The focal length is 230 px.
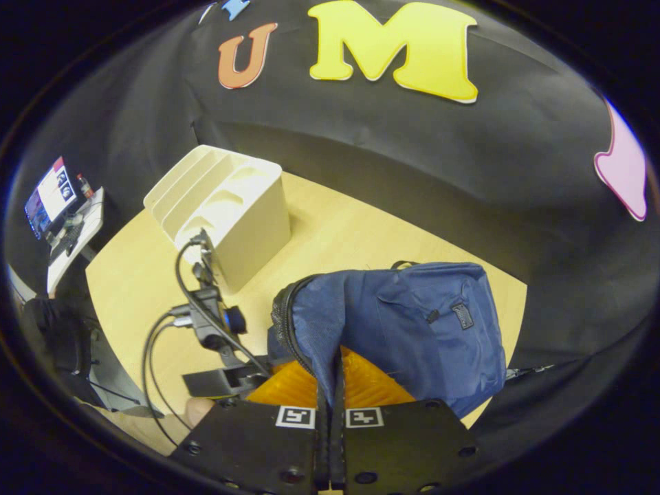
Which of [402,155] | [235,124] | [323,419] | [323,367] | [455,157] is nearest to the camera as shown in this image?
[323,419]

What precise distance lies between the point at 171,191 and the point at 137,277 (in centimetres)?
31.5

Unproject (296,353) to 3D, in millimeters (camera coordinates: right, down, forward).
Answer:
(-19, 67, 115)

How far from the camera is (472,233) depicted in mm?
443

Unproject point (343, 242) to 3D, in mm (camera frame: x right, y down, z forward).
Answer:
(32, -15, 525)

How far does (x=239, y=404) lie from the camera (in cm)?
6.4

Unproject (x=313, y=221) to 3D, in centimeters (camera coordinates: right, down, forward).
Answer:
(-4.2, -7.8, 57.2)

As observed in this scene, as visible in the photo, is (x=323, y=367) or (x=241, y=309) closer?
(x=323, y=367)

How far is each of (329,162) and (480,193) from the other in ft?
1.233

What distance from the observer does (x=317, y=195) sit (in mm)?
633

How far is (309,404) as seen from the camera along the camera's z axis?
7.4 centimetres

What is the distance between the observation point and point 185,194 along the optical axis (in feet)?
1.369

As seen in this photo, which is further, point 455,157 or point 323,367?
point 455,157

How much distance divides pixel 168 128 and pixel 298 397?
1384 mm

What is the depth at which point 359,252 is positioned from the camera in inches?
19.86

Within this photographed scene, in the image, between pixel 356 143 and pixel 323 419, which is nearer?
pixel 323 419

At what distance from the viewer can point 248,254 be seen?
418 millimetres

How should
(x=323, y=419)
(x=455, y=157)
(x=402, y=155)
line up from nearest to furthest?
(x=323, y=419) → (x=455, y=157) → (x=402, y=155)

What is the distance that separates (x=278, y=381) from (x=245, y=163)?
0.442 metres

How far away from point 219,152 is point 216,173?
0.083 metres

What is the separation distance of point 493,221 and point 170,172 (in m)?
0.797

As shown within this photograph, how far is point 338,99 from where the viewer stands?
1.297 ft

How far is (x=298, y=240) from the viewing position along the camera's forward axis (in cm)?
53.5
